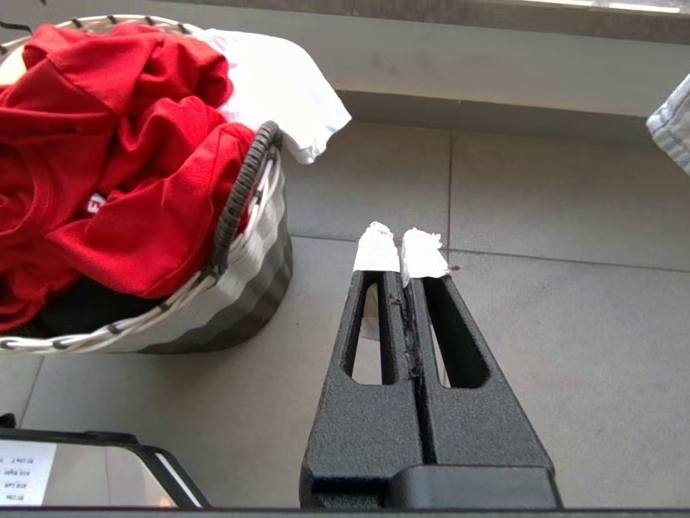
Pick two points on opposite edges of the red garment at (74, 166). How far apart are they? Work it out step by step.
True size ≈ 20.9 cm
Opposite edges: (74, 31), (74, 280)
Size in the image = 280 - 31 = 249 px
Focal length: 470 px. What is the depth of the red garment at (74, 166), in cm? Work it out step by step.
Distance from the camera = focal length · true size / size in the image = 470 · 20.9 / 249 = 39.4 cm
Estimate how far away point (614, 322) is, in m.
0.690
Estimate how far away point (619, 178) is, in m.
0.778
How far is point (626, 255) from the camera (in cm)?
73.3
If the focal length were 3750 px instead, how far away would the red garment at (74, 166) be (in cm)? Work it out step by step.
Distance from the camera = focal length · true size / size in the image = 3750 · 20.9 / 249 = 314.8 cm
